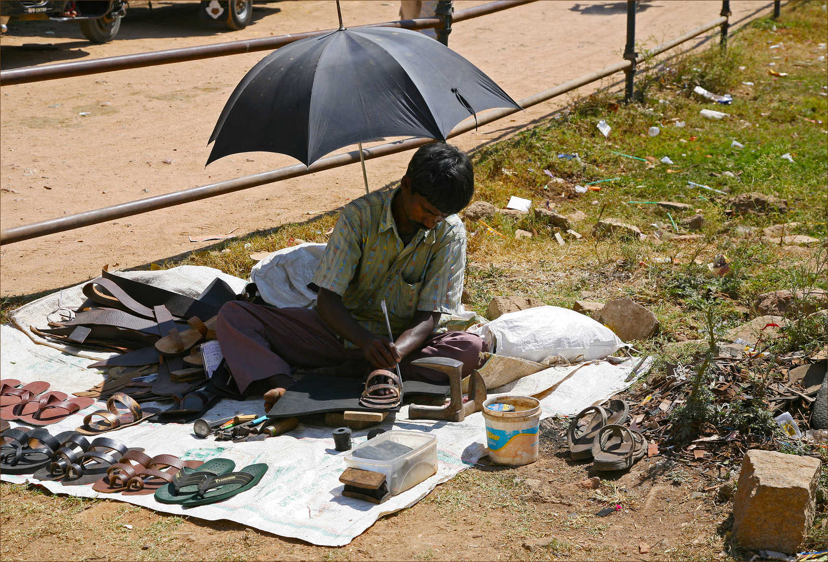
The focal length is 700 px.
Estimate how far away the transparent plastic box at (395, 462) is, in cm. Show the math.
Opposite edges: (344, 459), (437, 459)
Actual span ≈ 32.1 cm
Apparent span = 437 - 344 = 93 px
Distance = focal length × actual span / apparent span = 700 × 32.1 / 93 = 241.6 cm
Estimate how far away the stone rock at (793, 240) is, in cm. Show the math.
Opposite edges: (768, 239), (818, 239)
Actual span ≈ 33.6 cm
Apparent span = 818 - 768 = 50 px
Distance = focal length × actual span / apparent span = 700 × 33.6 / 50 = 470.4 cm
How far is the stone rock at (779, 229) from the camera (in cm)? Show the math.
Opposite edges: (763, 231), (799, 225)
Actual span ≈ 25.3 cm
Apparent span = √((799 - 763)² + (231 - 225)²) = 36 px
Distance = focal length × actual span / apparent span = 700 × 25.3 / 36 = 491.9 cm
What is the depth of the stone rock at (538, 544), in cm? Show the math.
Opposite edges: (522, 544), (551, 542)
Actual span ≈ 8.9 cm
Apparent span = √((551 - 522)² + (544 - 542)²) = 29 px
Distance = focal length × actual span / apparent span = 700 × 8.9 / 29 = 214.8 cm
